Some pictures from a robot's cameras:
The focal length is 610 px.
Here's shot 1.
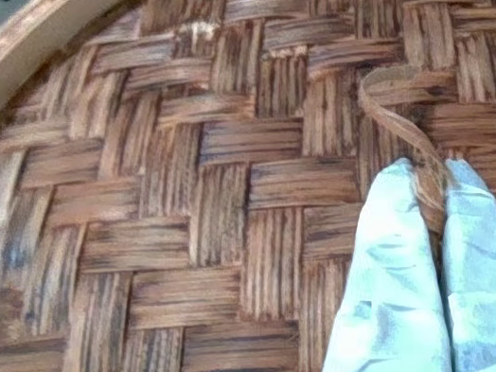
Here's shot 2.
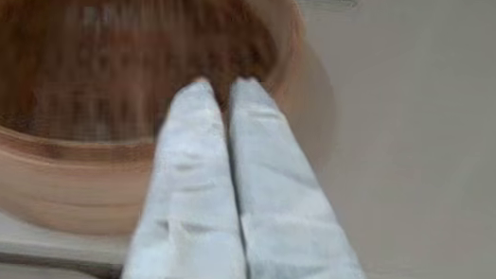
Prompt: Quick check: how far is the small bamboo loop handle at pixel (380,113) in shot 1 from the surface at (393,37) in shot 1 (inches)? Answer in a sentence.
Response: Measured in 3D, the distance from the small bamboo loop handle at pixel (380,113) in shot 1 to the surface at (393,37) in shot 1 is 1.1 inches.

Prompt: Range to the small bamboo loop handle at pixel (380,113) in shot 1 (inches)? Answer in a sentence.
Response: Seen from the camera, the small bamboo loop handle at pixel (380,113) in shot 1 lies at a depth of 6.2 inches.

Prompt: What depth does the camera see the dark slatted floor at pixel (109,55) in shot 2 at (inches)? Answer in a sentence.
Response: From the lens, the dark slatted floor at pixel (109,55) in shot 2 is about 18.3 inches away.

